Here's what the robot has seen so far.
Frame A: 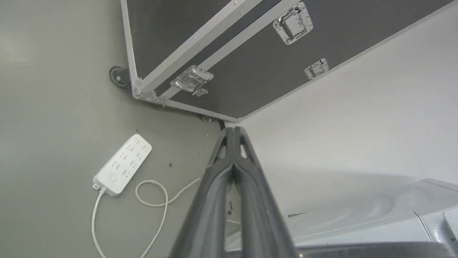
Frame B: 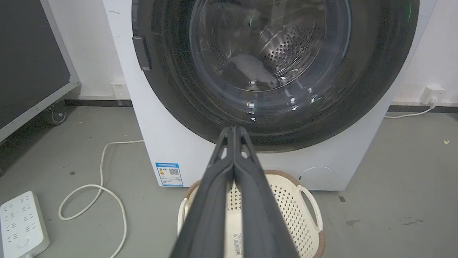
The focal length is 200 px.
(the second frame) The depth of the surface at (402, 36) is 0.31 meters.
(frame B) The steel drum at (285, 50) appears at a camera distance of 0.42 meters.
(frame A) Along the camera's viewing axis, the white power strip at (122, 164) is 0.72 meters out.
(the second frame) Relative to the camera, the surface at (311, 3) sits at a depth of 0.35 meters.
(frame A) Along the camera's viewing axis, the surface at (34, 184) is 0.52 meters out.
